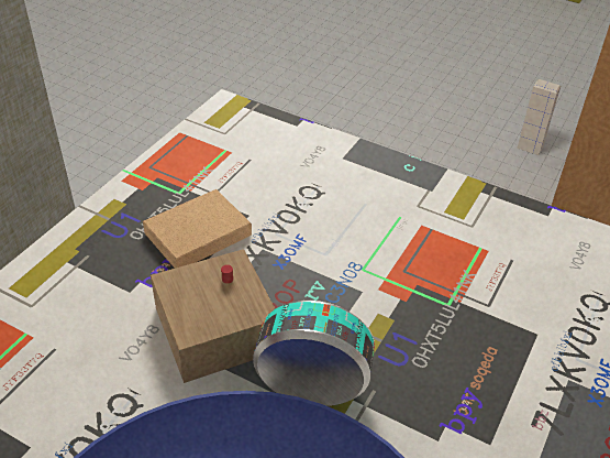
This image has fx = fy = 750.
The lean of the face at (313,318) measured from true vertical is 88°.
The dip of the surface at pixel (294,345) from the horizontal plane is 90°.
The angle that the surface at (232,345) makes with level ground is 90°.
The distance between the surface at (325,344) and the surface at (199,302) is 4.9 in.
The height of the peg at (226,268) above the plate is 0.5 in.
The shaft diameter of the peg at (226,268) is 0.4 in.
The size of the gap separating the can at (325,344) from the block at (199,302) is 0.3 in.
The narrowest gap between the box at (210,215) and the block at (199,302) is 1.3 in.
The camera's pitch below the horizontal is 43°.
